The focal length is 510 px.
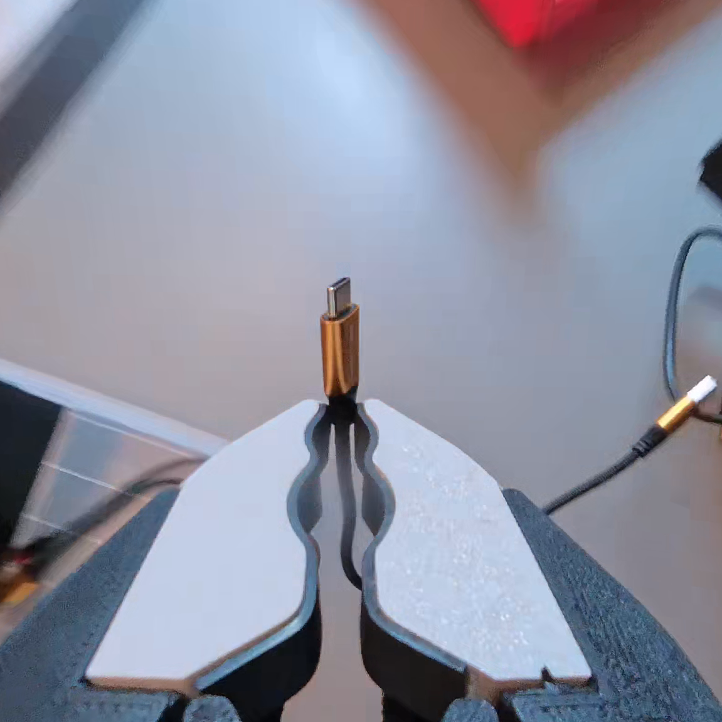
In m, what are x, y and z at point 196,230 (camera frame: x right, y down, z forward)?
(-0.108, -0.079, 0.341)

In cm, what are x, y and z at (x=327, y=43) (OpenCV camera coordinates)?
(-2.4, -20.0, 36.8)

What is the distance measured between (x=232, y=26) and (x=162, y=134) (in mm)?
86

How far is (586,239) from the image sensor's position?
33.5 cm

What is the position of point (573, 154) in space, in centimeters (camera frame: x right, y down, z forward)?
(13.1, -12.3, 34.8)

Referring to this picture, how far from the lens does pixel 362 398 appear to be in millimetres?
315

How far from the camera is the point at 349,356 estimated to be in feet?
0.43

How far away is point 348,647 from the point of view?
279 mm

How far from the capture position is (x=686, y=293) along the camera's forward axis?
12.87 inches

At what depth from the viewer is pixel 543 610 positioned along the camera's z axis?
0.07m

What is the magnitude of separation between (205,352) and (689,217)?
0.31 metres

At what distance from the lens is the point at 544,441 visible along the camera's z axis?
0.31 meters

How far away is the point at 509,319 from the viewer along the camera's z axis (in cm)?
32.5

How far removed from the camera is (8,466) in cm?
26.6
